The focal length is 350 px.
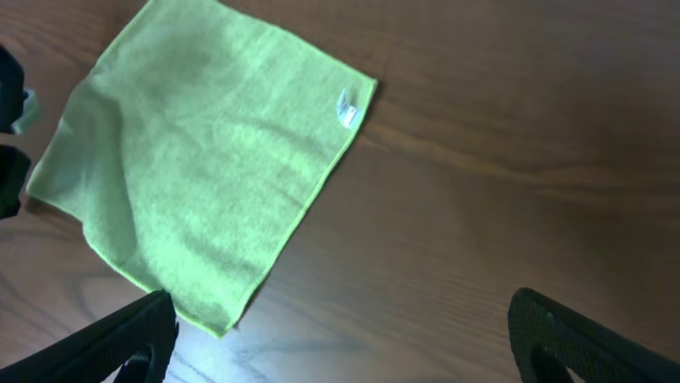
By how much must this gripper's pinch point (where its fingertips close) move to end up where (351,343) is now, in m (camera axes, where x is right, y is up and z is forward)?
(0.013, -0.101, 0.211)

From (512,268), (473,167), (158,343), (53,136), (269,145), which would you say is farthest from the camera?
(53,136)

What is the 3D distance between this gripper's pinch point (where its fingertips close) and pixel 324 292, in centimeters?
23.0

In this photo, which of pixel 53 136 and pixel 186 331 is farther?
pixel 53 136

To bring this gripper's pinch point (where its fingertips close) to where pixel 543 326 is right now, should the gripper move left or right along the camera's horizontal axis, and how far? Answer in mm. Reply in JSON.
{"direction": "right", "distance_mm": 48}

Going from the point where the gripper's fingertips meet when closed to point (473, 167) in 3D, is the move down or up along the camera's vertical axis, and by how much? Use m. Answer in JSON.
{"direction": "up", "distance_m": 0.056}

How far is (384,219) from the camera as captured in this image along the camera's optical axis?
1.070ft

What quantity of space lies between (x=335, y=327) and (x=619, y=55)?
1.255 ft

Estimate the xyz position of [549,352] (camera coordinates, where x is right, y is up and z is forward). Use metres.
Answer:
(0.049, -0.038, 0.079)

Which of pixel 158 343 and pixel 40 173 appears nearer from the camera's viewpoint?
pixel 158 343

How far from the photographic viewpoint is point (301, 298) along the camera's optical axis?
0.318 meters

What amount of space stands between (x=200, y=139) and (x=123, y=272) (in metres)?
0.152

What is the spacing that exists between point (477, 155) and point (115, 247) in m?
0.370

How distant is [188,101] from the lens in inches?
14.64

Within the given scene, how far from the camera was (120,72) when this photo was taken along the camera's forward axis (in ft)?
1.276

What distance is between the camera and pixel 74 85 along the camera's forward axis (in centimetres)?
39.2

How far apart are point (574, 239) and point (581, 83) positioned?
15.5 cm

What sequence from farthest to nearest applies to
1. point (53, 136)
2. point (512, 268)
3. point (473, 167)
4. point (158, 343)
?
point (53, 136)
point (473, 167)
point (512, 268)
point (158, 343)

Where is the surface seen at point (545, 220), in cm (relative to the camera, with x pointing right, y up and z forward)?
(19.0, -2.8, 31.2)

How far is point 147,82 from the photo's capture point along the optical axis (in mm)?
383

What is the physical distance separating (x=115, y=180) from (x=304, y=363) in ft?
0.881

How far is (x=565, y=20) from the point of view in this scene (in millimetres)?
352

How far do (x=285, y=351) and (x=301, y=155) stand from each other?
0.184 meters

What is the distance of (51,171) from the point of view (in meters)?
0.371

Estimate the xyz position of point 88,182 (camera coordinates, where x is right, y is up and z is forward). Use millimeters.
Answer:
(-264, 8, 364)

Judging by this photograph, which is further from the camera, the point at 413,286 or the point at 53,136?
the point at 53,136

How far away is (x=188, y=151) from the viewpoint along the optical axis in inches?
14.16
